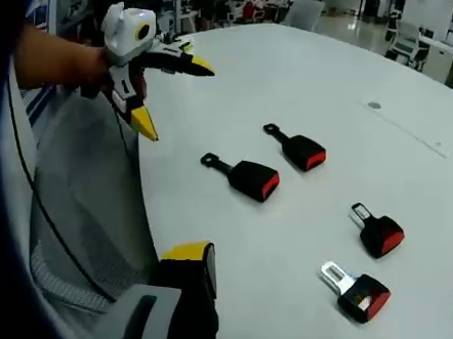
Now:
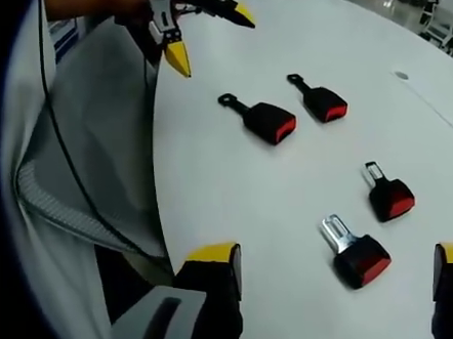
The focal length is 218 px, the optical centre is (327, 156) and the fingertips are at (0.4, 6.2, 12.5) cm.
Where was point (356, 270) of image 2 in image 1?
[360, 307]
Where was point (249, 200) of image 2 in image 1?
[247, 259]
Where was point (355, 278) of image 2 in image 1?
[359, 314]
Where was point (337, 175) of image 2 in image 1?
[326, 221]
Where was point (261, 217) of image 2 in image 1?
[262, 273]
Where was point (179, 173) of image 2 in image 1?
[176, 240]
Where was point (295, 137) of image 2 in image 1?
[280, 191]
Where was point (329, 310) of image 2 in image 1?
out of view
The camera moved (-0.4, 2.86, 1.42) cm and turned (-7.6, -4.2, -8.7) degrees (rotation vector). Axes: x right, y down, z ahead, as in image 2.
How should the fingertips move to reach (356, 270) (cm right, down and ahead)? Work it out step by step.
In image 1: (360, 307)
Lens distortion: too large to triangulate
Depth ≈ 19.6 cm
Right of the camera ≈ 2.9 cm
Down from the camera ≈ 11.5 cm
Offset = (right, down, depth) - fingertips = (2.9, 11.5, 19.6) - (0.4, 6.2, 12.5) = (2.5, 5.3, 7.1) cm
Between the fingers? no
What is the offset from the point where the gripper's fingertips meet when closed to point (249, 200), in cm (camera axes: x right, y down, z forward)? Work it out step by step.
In image 1: (247, 259)
Lens distortion: too large to triangulate
Depth ≈ 25.0 cm
Right of the camera ≈ -9.5 cm
Down from the camera ≈ 5.4 cm
Offset = (right, down, depth) - fingertips = (-9.5, 5.4, 25.0) - (0.4, 6.2, 12.5) = (-9.9, -0.8, 12.5) cm
Between the fingers? no
